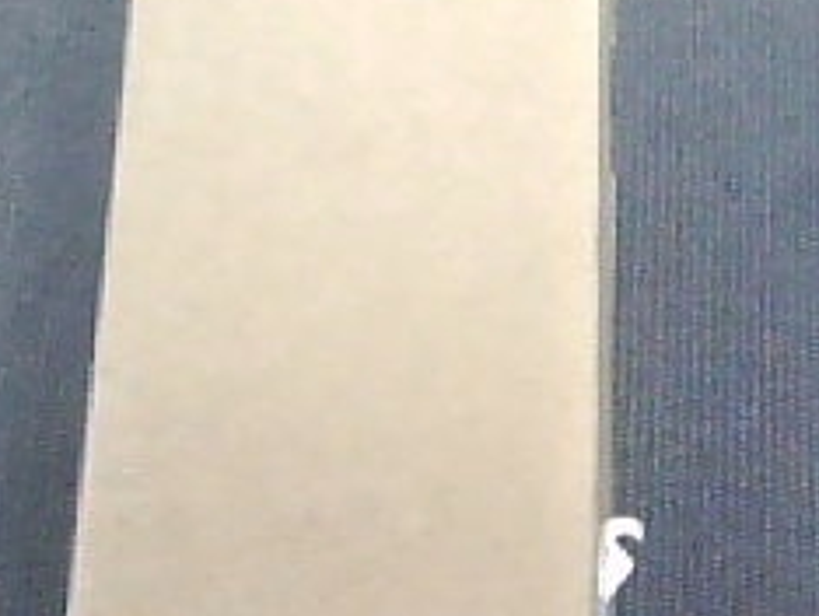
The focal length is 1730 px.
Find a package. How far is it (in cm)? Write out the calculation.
Position in the image: (341, 547)
Edge pixels: (81, 505), (596, 509)
Size in the image = sqrt((596 - 81)**2 + (509 - 505)**2) = 515 px
Physical size ~ 5.3 cm
Depth = focal length * physical size / size in the image = 1730 * 5.3 / 515 = 17.8 cm
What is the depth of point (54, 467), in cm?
33.5
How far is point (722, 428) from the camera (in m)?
0.340
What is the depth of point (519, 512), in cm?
17.9
